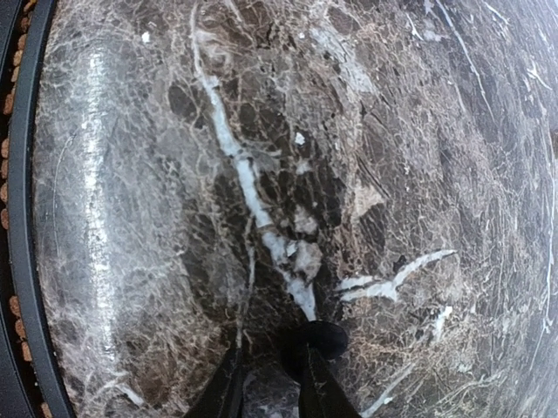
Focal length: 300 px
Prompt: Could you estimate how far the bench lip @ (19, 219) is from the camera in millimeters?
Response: 78

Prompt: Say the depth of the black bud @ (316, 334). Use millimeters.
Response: 102

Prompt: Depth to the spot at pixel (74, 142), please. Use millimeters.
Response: 85

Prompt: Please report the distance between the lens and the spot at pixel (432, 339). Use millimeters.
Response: 126

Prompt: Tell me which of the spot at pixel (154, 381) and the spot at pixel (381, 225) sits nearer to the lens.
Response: spot at pixel (154, 381)

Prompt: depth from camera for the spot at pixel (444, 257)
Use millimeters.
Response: 130

